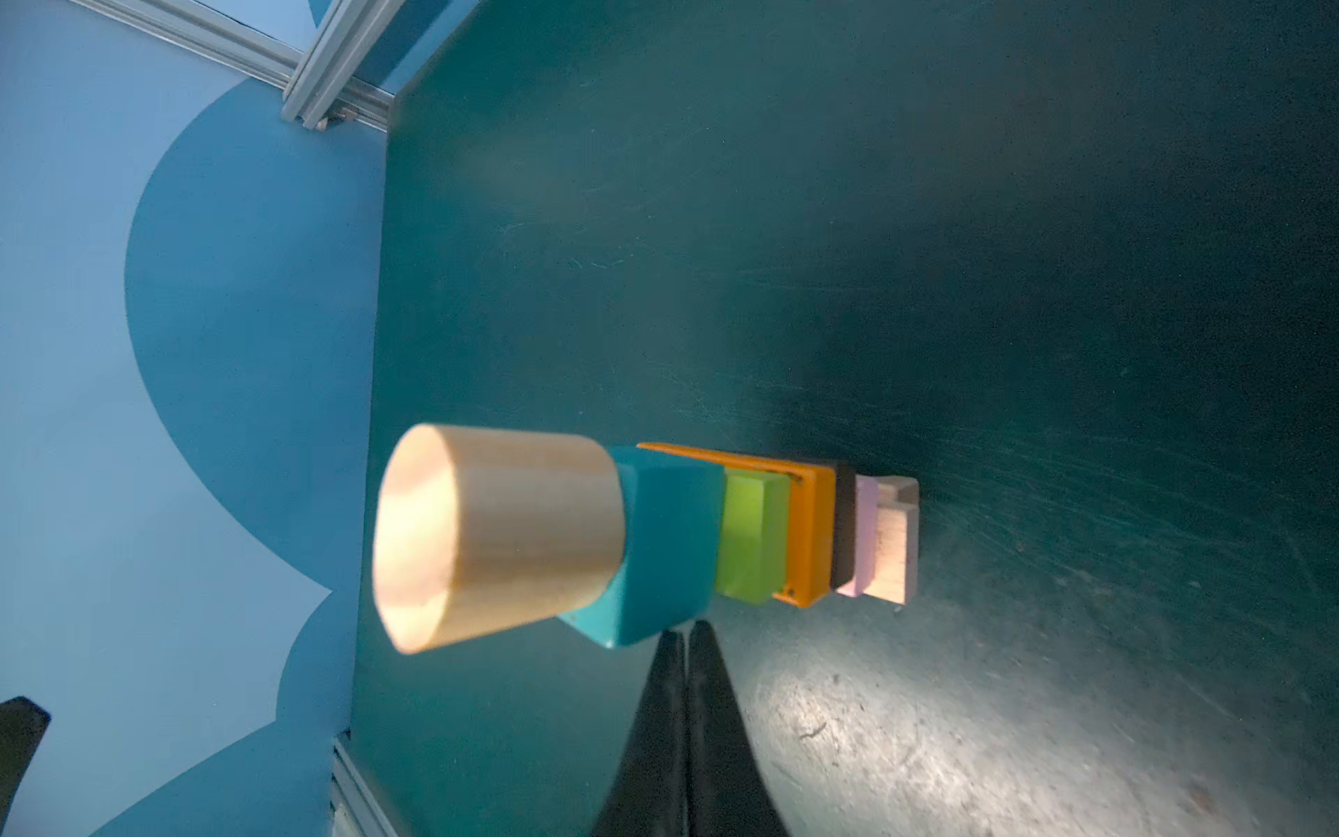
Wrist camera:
If a scanner read the photo column by column starting from the right, which would it reach first: the lime green brick at (750,559) or the tan cylinder at (499,507)? -> The lime green brick
If a point cloud filter discards everything beyond a cutoff distance, which of the tan cylinder at (499,507) or the lime green brick at (750,559) could survive while the other is cut? -> The tan cylinder
Which way would a fan aimed from the lime green brick at (750,559) at the tan cylinder at (499,507) push the air, left or right as seen by the camera? -> Left
